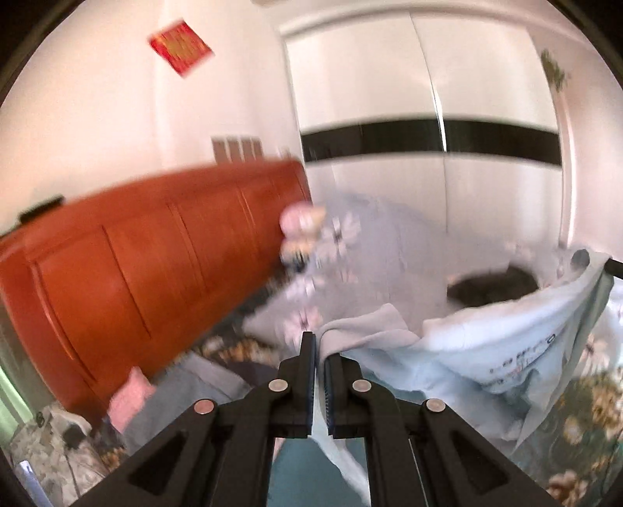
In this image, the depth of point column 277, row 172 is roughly 125.4 cm.
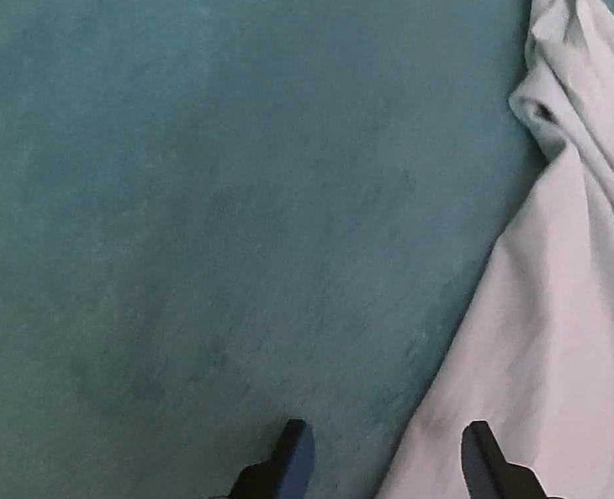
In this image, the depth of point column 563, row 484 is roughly 13.5 cm.
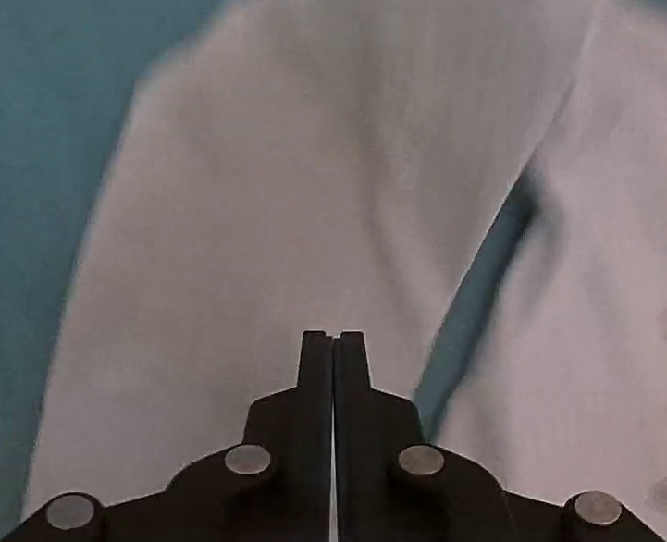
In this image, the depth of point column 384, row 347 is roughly 17.2 cm.
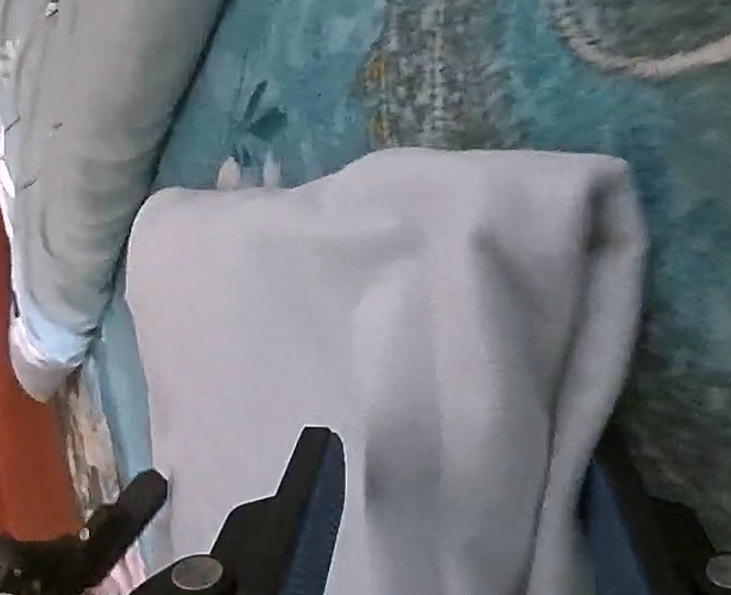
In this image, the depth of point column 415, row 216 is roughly 13.2 cm.
